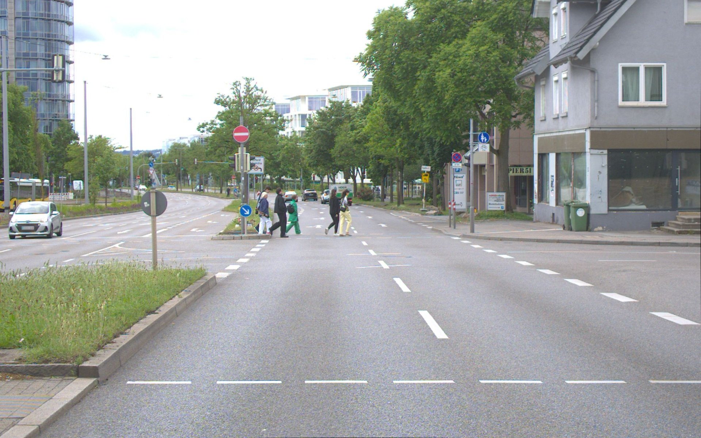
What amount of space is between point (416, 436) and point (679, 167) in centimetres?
3772

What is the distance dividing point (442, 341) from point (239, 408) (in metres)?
4.36

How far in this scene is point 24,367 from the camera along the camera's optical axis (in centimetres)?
988

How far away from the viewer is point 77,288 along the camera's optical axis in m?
14.1

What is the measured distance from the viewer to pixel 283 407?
9.02m

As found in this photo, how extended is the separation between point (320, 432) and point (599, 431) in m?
1.82

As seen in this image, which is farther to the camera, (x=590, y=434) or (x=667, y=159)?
(x=667, y=159)

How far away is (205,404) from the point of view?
905 cm

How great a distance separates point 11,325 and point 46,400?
9.64 feet

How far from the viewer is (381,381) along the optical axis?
10.3 m

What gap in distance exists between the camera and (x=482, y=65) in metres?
57.7

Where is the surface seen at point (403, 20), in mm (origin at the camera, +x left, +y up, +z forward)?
(-2719, 9455, 61260)

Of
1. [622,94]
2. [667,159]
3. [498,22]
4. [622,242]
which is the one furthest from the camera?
[498,22]

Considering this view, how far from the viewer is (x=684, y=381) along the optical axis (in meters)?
10.5

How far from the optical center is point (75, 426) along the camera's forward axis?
8181 mm

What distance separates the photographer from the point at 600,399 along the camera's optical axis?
31.1ft

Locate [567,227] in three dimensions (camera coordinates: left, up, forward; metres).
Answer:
(-8.19, -0.47, 46.62)

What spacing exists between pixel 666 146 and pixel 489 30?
1650cm

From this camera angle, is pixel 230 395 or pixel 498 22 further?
pixel 498 22

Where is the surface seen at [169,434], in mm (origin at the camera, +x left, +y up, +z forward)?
(1137, -1396, 7982)

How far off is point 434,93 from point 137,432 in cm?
5375

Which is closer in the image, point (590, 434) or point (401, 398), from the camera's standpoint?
point (590, 434)

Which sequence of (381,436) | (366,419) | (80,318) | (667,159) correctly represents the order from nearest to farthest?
(381,436) → (366,419) → (80,318) → (667,159)
